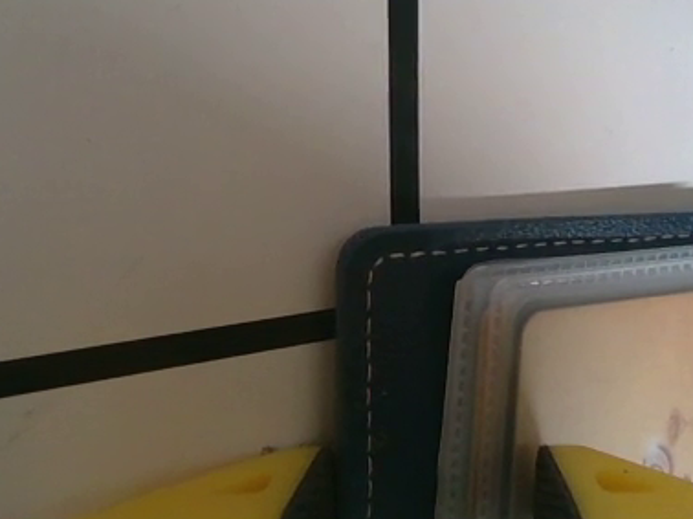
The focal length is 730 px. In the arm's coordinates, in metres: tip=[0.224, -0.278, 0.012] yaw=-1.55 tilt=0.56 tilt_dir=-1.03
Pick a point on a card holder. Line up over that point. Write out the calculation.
Card holder: pixel (393, 376)
Where the gripper would land: (434, 477)
Gap right in the image ≈ -0.006 m
Gap up in the image ≈ 0.015 m
Image right, in the arm's axes = (cos(yaw), sin(yaw)) = (cos(-1.55), sin(-1.55)) = (0.021, -1.000)
Image up, in the arm's axes = (-sin(yaw), cos(yaw)) = (1.000, 0.021)
Move = gap right × image right + gap up × image up = -0.006 × (0.021, -1.000) + 0.015 × (1.000, 0.021) = (0.015, 0.006) m
Goal = tip + move = (0.224, -0.278) + (0.015, 0.006) = (0.239, -0.272) m
Distance to move = √(0.015² + 0.006²) = 0.016 m
Lined up before the move (within 0.02 m)? 0.016 < 0.02, so yes
